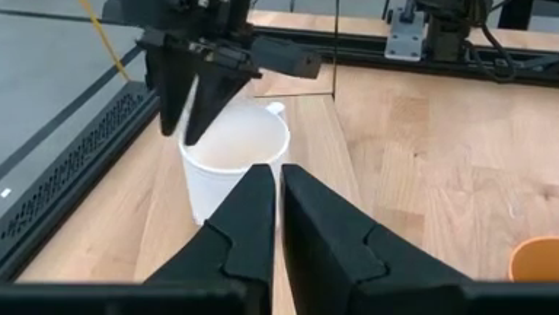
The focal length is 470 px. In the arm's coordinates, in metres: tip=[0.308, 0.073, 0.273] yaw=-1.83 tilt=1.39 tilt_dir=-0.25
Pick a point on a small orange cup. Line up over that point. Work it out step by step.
Small orange cup: at (552, 260)
Spot straight below the gripper: below the image
Error right in the image ≈ 0.195 m
Error up in the image ≈ 0.136 m
Image right, in the arm's axes = (cos(yaw), sin(yaw)) = (cos(-1.83), sin(-1.83)) = (-0.256, -0.967)
Image up, in the arm's axes = (-sin(yaw), cos(yaw)) = (0.967, -0.256)
Move = error right × image right + error up × image up = 0.195 × (-0.256, -0.967) + 0.136 × (0.967, -0.256) = (0.082, -0.223) m
Target = tip + move = (0.308, 0.073) + (0.082, -0.223) = (0.390, -0.150) m
Length of the move = √(0.082² + (-0.223)²) = 0.238 m
Lined up before the move (within 0.02 m)? 0.238 ≥ 0.02, so no
